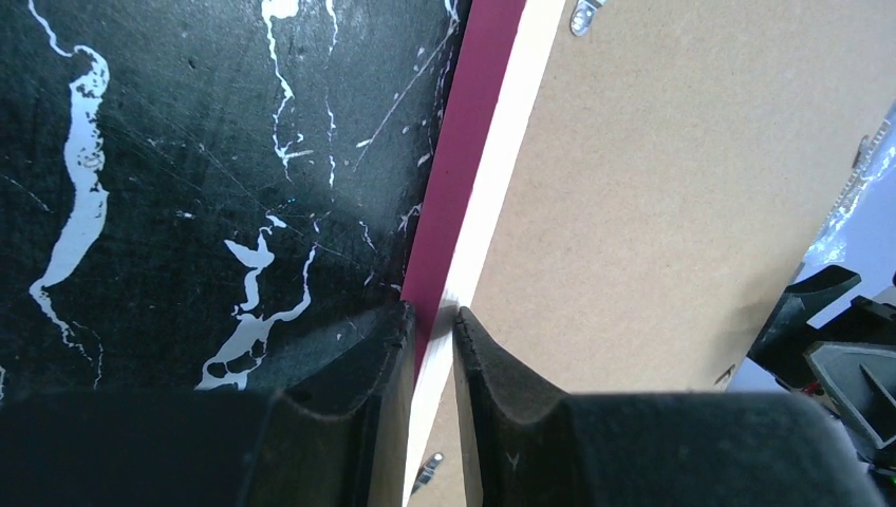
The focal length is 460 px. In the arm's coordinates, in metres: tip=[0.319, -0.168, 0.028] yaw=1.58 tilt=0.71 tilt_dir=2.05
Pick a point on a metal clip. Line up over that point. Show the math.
Metal clip: pixel (577, 29)
Where the gripper would land: (432, 312)
Gap right in the picture ~ 0.054 m
Gap up in the picture ~ 0.080 m
Picture right, in the arm's axes = (cos(yaw), sin(yaw)) = (cos(1.58), sin(1.58)) = (-0.009, 1.000)
Picture up, in the arm's axes = (-sin(yaw), cos(yaw)) = (-1.000, -0.009)
Move = gap right * picture right + gap up * picture up = 0.054 * (-0.009, 1.000) + 0.080 * (-1.000, -0.009) = (-0.080, 0.053) m
New position = tip + move = (0.319, -0.168) + (-0.080, 0.053) = (0.239, -0.115) m
Length of the move = sqrt((-0.080)**2 + 0.053**2) = 0.096 m
Already lined up (within 0.02 m)? 0.096 >= 0.02, so no
